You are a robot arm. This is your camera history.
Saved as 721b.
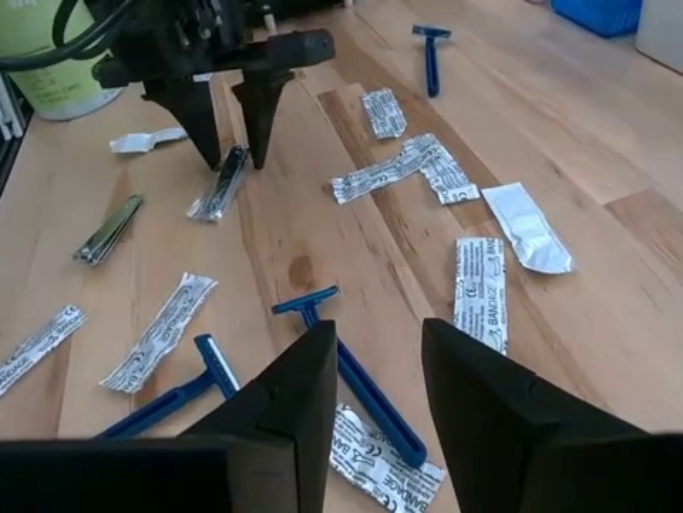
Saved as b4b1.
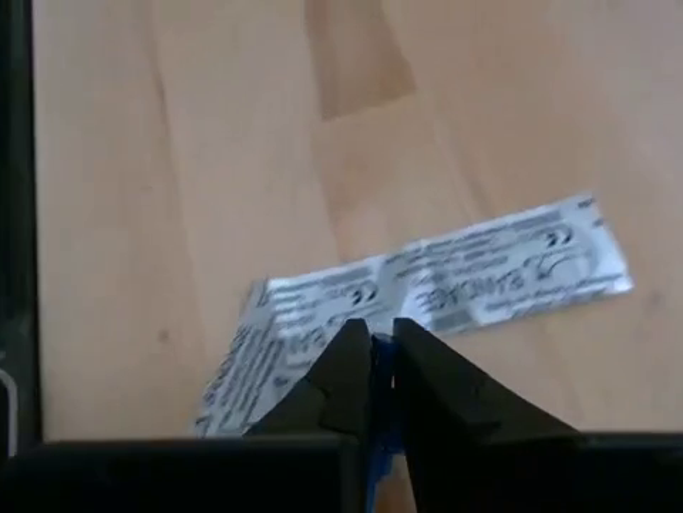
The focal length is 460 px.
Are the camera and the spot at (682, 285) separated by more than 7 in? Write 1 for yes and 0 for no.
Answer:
0
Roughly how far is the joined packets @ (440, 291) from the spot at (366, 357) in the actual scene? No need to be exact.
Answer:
2 in
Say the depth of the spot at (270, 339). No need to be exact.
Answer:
5 in
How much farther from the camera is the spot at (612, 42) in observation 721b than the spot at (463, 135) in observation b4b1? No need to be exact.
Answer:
11 in
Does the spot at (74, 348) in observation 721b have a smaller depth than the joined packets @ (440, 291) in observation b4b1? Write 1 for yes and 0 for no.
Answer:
0
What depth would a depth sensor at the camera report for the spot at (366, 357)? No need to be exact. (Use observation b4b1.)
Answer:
3 in
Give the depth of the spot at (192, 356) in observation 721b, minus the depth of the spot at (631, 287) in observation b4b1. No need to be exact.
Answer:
6 in
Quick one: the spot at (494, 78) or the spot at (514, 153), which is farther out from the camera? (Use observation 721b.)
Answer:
The spot at (494, 78)
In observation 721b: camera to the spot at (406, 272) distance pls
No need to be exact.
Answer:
11 in
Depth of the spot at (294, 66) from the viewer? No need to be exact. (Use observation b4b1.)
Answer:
6 in
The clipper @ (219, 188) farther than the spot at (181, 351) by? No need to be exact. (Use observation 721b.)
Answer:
4 in
